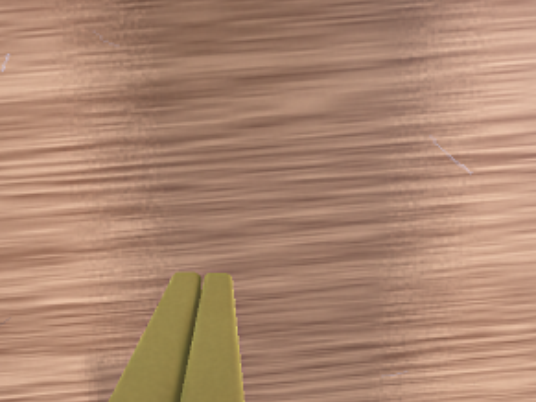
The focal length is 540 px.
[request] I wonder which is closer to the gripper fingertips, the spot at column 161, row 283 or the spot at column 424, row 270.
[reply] the spot at column 161, row 283
